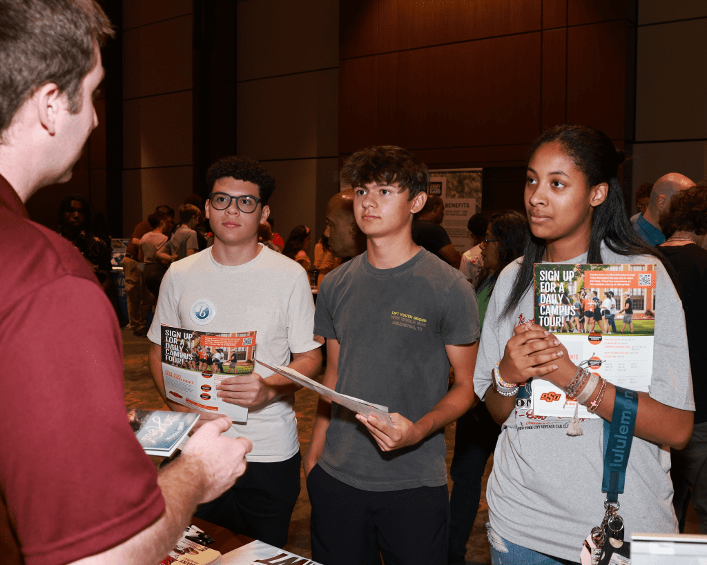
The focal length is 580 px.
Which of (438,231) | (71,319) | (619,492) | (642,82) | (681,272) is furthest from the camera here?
(642,82)

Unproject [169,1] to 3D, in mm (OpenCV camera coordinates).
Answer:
(-3297, -5047, 10336)

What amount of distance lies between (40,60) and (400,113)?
7690 millimetres

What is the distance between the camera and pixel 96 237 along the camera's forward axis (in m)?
7.06

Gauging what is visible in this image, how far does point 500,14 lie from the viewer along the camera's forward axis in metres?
7.14

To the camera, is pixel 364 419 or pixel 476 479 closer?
pixel 364 419

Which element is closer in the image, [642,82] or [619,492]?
[619,492]

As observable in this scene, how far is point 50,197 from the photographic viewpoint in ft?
40.7

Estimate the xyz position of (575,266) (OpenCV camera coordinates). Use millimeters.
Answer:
(479, -34, 1245)

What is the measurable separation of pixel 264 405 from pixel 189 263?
60 cm

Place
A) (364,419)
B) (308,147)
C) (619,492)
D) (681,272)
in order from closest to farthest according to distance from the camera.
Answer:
(619,492) → (364,419) → (681,272) → (308,147)

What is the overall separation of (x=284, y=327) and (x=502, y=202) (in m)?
5.84

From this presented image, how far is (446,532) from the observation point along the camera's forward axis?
1.71 meters

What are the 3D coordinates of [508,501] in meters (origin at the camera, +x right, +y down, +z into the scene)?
(0.37, 0.52, 1.37)

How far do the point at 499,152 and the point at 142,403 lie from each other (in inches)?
200

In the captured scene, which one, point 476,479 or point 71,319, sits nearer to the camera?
point 71,319

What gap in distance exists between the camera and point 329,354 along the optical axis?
76.9 inches

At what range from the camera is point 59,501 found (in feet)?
1.93

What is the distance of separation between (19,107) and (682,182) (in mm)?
3311

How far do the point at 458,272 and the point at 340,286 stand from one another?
0.39 meters

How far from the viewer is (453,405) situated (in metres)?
1.68

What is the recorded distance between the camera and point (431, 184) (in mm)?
7660

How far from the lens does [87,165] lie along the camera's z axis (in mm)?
11508
